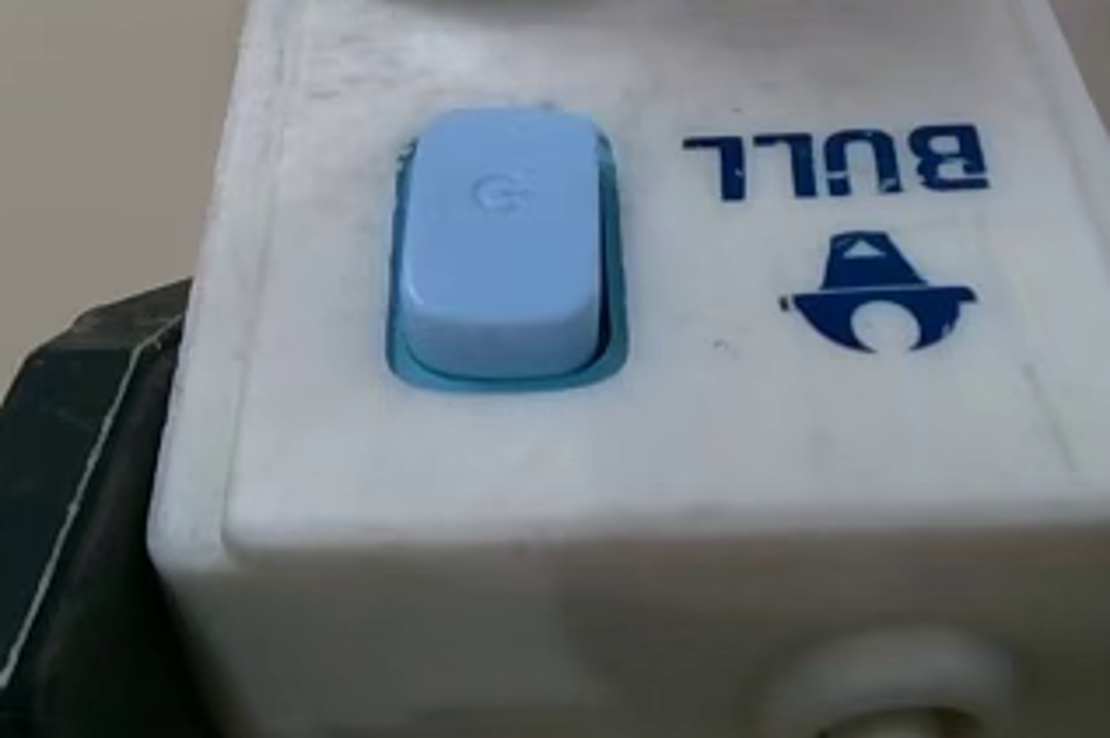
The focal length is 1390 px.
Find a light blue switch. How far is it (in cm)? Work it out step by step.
Position in the image: (498, 299)
Endpoints: (400, 244), (600, 244)
Size in pixels = 600 - 400 = 200 px
True size ≈ 1.1 cm
Depth = focal length × true size / size in pixels = 1390 × 1.1 / 200 = 7.6 cm
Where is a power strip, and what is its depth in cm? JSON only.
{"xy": [901, 452], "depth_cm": 6.8}
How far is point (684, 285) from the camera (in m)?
0.076
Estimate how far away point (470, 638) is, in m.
0.070
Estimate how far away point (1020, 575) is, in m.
0.068
